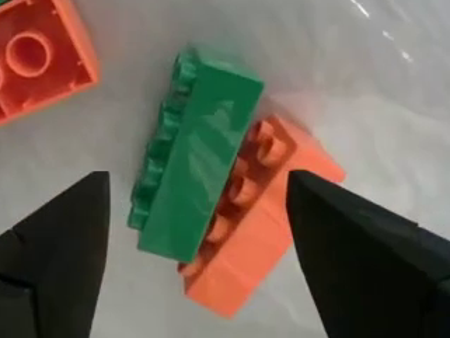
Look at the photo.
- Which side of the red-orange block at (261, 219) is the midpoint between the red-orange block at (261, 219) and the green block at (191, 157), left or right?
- Left
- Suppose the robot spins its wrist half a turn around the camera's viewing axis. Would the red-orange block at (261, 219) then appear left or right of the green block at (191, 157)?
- Left
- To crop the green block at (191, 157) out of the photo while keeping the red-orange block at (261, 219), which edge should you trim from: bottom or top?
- Top
